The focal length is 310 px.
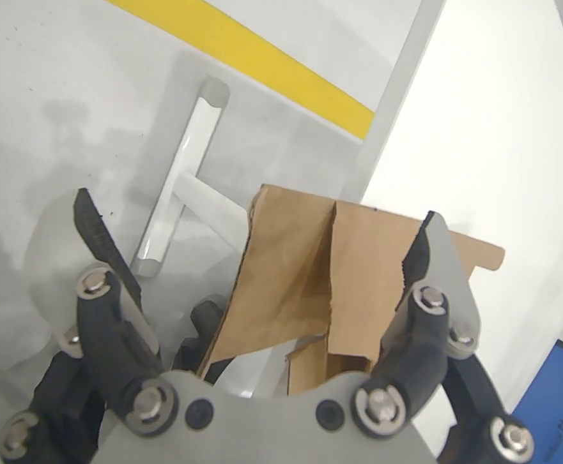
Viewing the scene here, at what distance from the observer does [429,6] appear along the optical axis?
5.89 inches

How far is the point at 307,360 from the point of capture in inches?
7.03

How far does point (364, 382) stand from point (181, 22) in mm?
740

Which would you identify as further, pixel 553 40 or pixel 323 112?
pixel 323 112

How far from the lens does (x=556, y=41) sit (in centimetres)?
21.7

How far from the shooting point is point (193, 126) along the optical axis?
655 millimetres

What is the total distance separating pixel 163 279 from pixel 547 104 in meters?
0.775

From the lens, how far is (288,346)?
18.6 cm

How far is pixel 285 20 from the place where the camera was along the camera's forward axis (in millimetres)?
707

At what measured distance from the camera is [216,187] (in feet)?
2.524

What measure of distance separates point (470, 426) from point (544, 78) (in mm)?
274

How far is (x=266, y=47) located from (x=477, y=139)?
0.666 meters

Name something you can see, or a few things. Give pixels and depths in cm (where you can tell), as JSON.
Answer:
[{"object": "carton", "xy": [312, 273]}, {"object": "worktop", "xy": [491, 111], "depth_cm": 19.5}]

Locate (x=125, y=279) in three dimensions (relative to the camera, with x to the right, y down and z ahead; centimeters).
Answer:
(-4.8, 1.5, 9.4)

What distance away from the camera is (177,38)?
0.596 m

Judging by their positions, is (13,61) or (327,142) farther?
(327,142)

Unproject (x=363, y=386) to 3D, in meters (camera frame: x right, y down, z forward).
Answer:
(0.017, 0.032, 0.066)

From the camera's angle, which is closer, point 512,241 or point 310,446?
point 310,446
